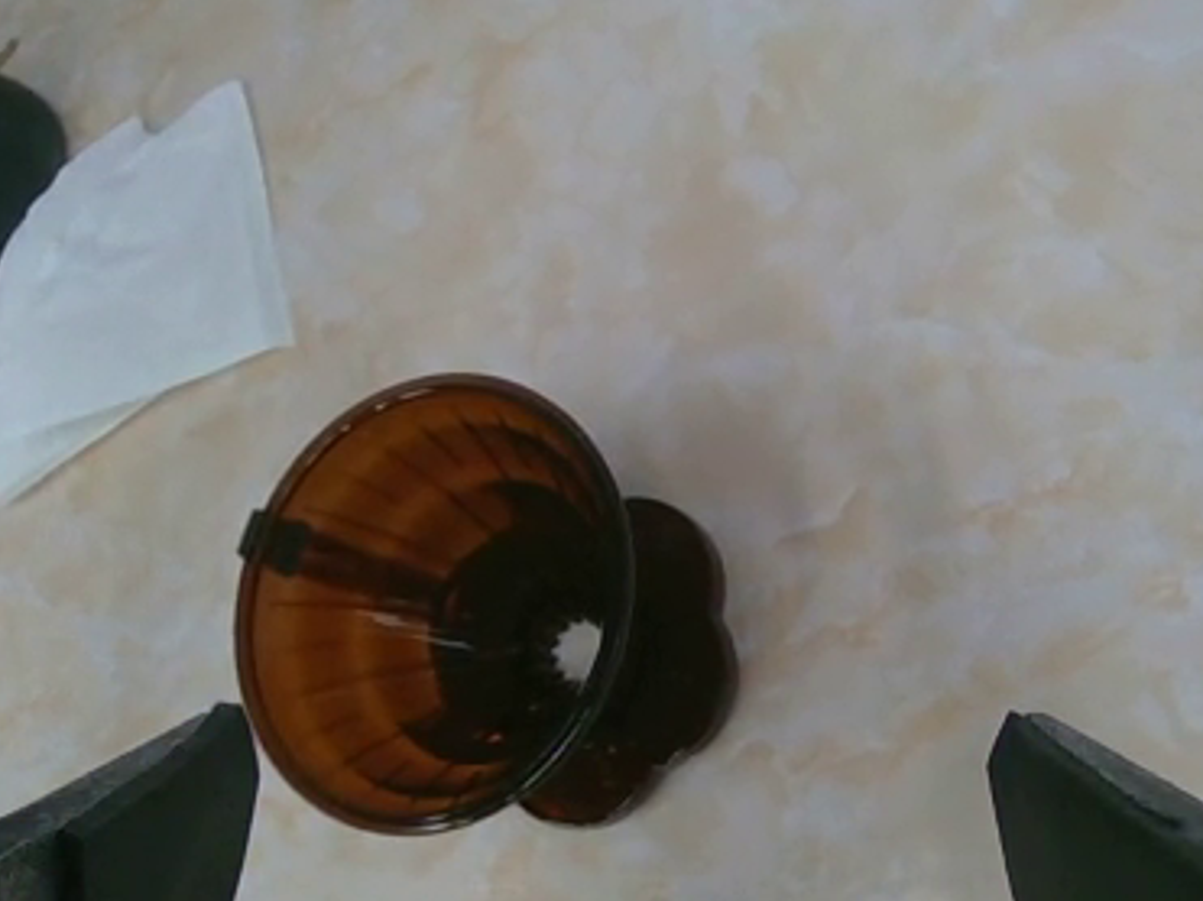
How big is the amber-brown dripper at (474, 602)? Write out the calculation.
True span: about 12.2 cm
Edges: (239, 612), (722, 592)
Span in pixels = sqrt((722 - 239)^2 + (612 - 592)^2) = 483 px
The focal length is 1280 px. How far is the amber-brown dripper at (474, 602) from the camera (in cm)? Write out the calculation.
Distance from the camera = focal length * true span / span in pixels = 1280 * 12.2 / 483 = 32.3 cm
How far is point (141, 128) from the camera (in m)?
0.483
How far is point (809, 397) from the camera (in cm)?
34.8
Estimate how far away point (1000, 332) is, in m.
0.330
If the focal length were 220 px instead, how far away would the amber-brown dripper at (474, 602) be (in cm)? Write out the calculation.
Distance from the camera = focal length * true span / span in pixels = 220 * 12.2 / 483 = 5.6 cm
